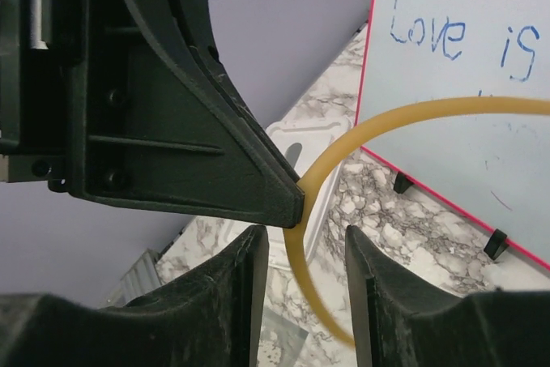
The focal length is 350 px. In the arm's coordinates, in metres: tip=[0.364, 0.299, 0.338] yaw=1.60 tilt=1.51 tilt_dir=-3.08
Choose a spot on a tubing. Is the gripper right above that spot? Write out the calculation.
Tubing: at (319, 172)
Going straight down, the gripper lands at: (305, 232)
Gap right in the image ≈ 0.021 m
Gap up in the image ≈ 0.007 m
Image right, in the arm's axes = (cos(yaw), sin(yaw)) = (cos(1.60), sin(1.60)) = (-0.029, 1.000)
Image up, in the arm's axes = (-sin(yaw), cos(yaw)) = (-1.000, -0.029)
Move = gap right × image right + gap up × image up = 0.021 × (-0.029, 1.000) + 0.007 × (-1.000, -0.029) = (-0.008, 0.021) m
Goal = tip + move = (0.364, 0.299) + (-0.008, 0.021) = (0.356, 0.320) m
Length of the move = √((-0.008)² + 0.021²) = 0.022 m
Lined up (within 0.02 m)? 0.022 ≥ 0.02, so no
